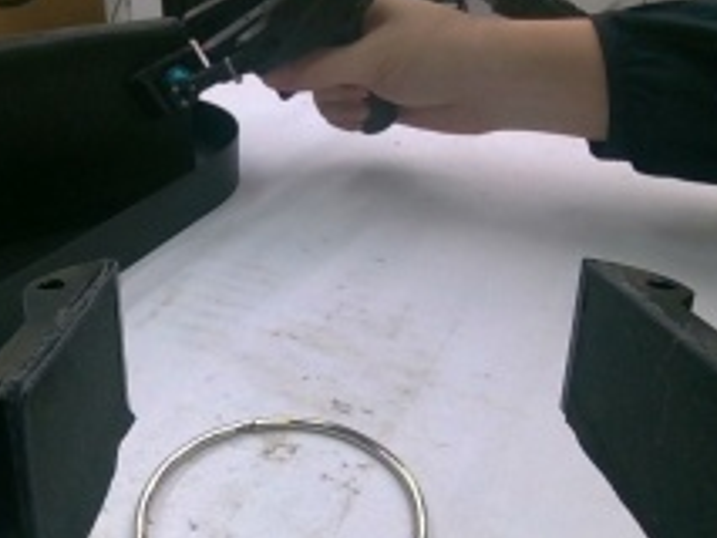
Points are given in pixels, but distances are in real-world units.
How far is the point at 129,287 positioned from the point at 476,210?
0.197 m

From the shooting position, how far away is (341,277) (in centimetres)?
34.8

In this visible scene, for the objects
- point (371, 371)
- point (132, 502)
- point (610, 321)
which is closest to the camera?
point (610, 321)

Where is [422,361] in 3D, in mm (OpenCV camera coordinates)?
(25, 37, 297)

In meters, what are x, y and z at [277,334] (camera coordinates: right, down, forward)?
(-0.035, 0.028, 0.306)

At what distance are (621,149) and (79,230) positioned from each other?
29.4 centimetres

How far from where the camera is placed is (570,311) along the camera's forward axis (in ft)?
1.098

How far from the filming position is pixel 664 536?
8.7 centimetres

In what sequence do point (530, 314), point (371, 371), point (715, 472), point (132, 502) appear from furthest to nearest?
point (530, 314), point (371, 371), point (132, 502), point (715, 472)

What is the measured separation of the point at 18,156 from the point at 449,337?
0.236 meters

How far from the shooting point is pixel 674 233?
0.407m

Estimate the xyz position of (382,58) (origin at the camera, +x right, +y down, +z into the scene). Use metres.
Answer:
(0.011, -0.110, 0.390)

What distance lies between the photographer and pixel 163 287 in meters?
0.332

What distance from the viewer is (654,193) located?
1.472 ft

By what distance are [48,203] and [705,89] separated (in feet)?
1.115

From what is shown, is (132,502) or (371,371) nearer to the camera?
(132,502)

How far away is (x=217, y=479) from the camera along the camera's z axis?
0.235 meters

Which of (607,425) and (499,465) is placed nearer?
(607,425)

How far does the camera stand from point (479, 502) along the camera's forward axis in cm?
23.4

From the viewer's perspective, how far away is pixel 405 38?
389 millimetres

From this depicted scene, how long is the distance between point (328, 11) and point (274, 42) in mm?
29

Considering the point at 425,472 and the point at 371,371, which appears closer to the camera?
the point at 425,472

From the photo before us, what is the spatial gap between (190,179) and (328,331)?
0.122 m
